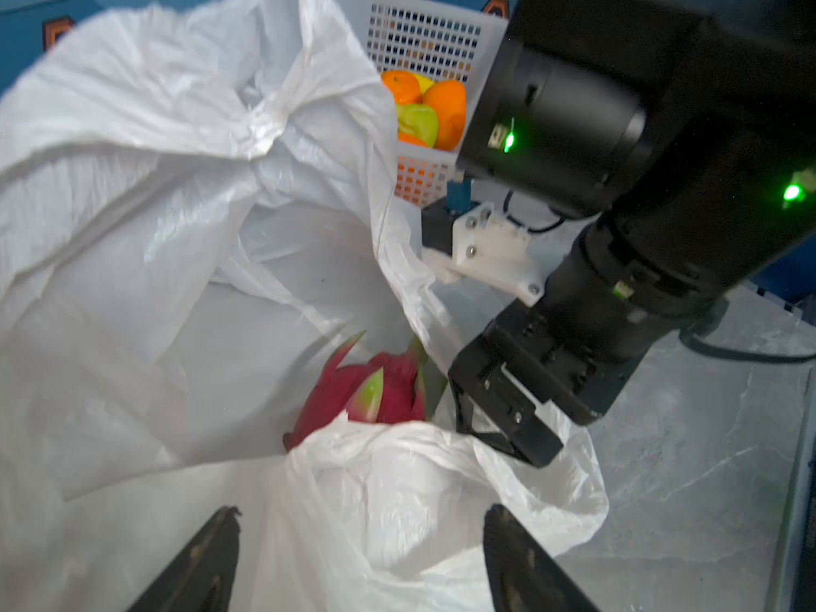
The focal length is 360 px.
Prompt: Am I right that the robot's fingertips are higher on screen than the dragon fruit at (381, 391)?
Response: no

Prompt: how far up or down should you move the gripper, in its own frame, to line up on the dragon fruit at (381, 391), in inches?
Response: down 2 inches

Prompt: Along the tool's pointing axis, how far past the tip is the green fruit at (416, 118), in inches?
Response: about 16 inches

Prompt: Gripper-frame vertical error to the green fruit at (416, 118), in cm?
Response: up 9 centimetres

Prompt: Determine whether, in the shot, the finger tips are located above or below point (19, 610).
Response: above

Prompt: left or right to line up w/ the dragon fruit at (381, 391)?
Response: right

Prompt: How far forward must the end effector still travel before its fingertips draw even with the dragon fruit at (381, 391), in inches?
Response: about 5 inches

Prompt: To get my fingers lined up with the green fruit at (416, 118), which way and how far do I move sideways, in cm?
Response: right 7 centimetres

